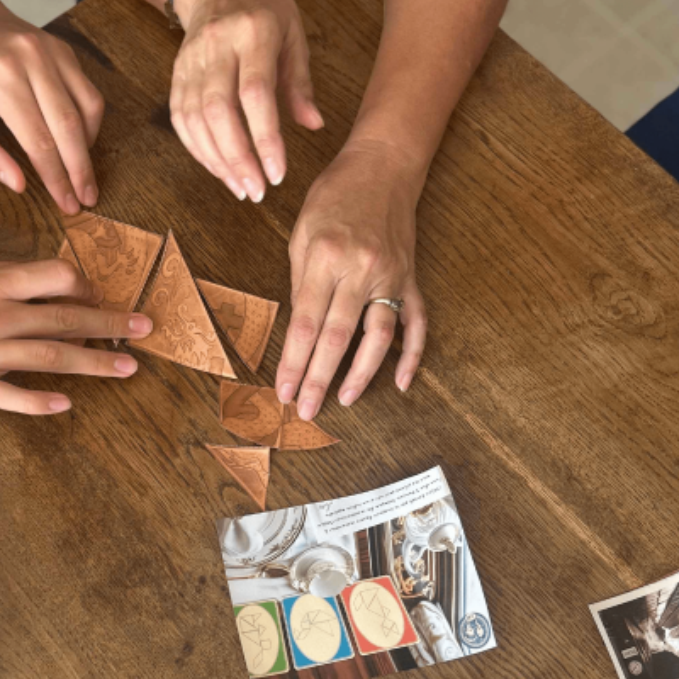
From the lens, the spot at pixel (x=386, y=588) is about 0.70 meters away.
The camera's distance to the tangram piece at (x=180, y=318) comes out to 0.75 meters.
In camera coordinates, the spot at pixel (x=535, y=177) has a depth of 0.77 meters.
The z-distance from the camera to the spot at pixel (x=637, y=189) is 0.76 meters.
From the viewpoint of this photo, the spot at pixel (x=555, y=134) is 0.78 meters away.
